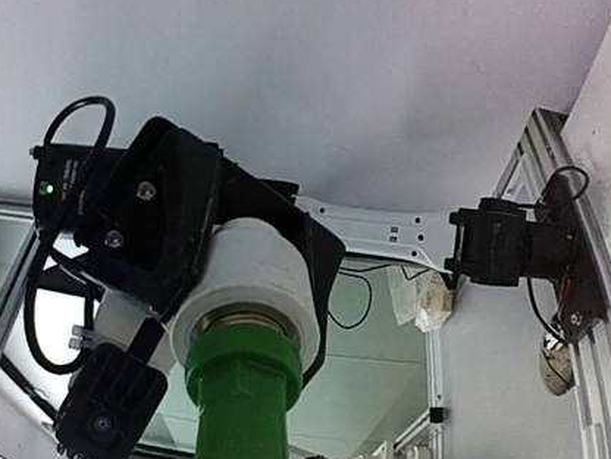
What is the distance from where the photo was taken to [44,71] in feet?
1.987

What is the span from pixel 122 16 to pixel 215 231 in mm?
505

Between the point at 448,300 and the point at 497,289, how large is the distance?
185 millimetres

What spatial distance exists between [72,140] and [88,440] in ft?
2.061

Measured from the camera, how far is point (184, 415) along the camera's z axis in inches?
106.95

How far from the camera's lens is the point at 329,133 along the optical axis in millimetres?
670

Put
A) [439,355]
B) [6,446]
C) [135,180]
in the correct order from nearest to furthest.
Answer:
[135,180] → [439,355] → [6,446]

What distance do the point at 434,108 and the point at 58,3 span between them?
490 millimetres

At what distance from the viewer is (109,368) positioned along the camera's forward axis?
19.0cm

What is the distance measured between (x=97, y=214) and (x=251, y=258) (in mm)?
76

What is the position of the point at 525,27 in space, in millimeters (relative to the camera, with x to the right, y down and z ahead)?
(260, -230, 522)

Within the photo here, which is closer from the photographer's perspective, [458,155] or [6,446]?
[458,155]

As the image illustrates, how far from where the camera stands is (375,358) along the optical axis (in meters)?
1.981

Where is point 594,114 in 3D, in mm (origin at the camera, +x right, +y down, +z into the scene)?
(338, -131, 516)

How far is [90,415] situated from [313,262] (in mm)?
110

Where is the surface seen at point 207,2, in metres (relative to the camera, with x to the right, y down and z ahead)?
(-0.106, -0.259, 0.531)

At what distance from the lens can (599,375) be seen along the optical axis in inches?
17.33

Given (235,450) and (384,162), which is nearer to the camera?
(235,450)

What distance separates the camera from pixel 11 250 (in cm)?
152.4

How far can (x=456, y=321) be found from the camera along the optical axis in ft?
2.959

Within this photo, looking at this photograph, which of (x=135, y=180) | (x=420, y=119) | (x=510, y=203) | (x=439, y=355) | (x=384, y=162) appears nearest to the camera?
(x=135, y=180)

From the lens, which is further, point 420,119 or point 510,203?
point 420,119

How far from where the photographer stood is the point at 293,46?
0.572m
